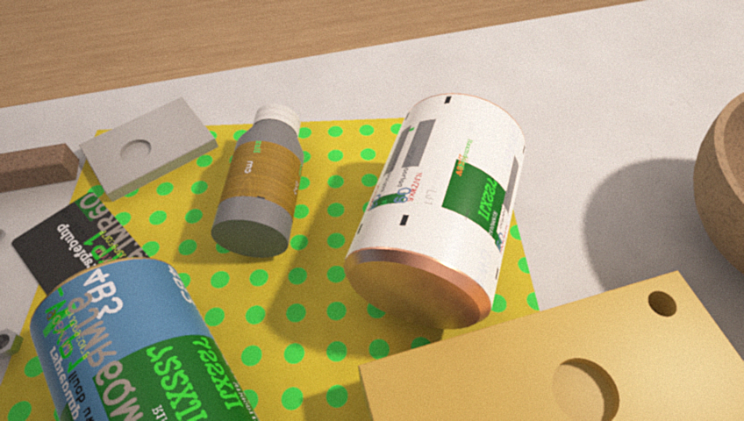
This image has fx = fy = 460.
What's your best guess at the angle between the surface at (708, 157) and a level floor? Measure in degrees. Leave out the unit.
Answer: 87
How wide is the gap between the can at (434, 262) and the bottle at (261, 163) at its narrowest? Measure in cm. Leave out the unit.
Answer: 4.0
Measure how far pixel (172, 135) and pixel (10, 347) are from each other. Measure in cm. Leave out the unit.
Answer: 15.5
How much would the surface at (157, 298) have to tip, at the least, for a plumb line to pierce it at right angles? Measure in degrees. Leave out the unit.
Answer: 46
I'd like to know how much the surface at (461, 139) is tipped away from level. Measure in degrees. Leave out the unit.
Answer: 1
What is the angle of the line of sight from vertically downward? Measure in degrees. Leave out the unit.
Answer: 33
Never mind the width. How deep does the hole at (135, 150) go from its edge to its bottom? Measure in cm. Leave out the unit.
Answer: 0.3
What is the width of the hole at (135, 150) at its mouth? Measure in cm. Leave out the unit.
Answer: 2.1
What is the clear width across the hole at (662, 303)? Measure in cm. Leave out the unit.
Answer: 1.3
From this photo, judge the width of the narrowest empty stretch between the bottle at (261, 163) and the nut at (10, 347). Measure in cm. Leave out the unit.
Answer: 11.2
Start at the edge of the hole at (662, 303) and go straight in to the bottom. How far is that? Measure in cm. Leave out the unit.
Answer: 1.6
